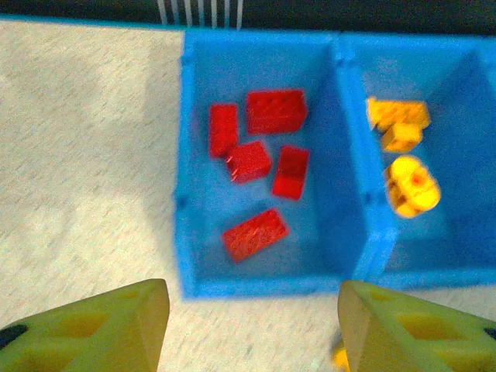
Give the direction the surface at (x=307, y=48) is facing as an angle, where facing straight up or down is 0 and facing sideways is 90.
82 degrees

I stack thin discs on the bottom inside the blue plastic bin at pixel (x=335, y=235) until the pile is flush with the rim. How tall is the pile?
4.3in

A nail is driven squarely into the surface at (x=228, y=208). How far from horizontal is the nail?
89 degrees

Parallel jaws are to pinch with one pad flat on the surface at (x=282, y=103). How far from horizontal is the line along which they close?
82 degrees

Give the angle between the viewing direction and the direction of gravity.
22 degrees

